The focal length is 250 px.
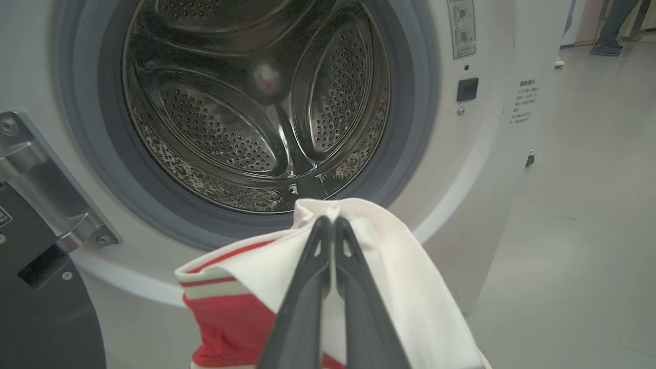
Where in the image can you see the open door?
[46, 318]

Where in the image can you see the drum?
(256, 103)

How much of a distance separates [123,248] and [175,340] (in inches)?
6.44

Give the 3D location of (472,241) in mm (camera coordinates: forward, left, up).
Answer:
(346, -202, -60)

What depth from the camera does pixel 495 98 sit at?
0.240 meters

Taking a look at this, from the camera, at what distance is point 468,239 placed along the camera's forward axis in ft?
1.122

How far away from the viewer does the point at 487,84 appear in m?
0.233

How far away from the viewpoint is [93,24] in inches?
6.39

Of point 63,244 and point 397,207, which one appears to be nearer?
point 63,244

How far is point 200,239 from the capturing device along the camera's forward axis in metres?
0.268

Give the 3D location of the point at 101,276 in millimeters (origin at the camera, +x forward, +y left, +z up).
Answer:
(245, 233, -80)

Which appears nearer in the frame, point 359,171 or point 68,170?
point 68,170

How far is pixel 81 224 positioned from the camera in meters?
0.218

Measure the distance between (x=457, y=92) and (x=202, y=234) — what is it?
296 mm

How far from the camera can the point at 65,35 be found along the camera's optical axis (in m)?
0.156

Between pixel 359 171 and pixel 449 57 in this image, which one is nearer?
pixel 449 57

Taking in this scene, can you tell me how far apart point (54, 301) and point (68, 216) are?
7.7 cm

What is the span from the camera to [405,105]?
0.247 meters

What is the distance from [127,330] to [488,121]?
488mm
